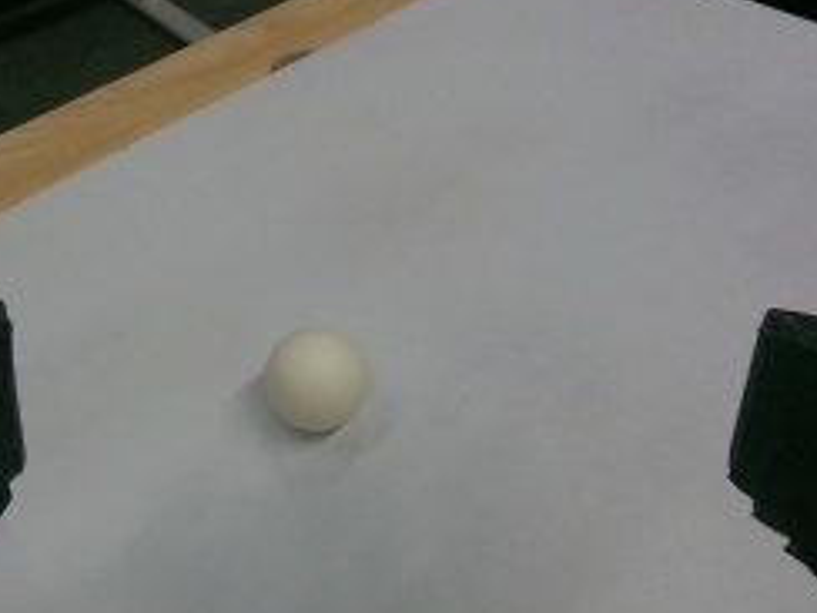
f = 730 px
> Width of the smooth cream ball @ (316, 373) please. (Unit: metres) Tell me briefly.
The breadth of the smooth cream ball @ (316, 373) is about 0.04 m.
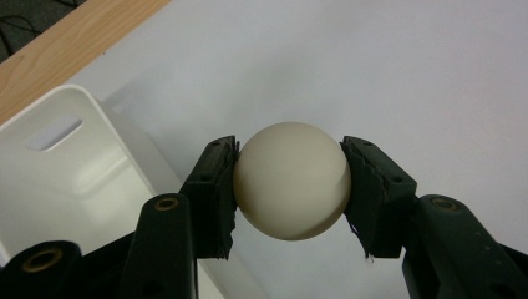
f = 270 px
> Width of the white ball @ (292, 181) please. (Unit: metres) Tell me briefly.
The breadth of the white ball @ (292, 181) is about 0.04 m.
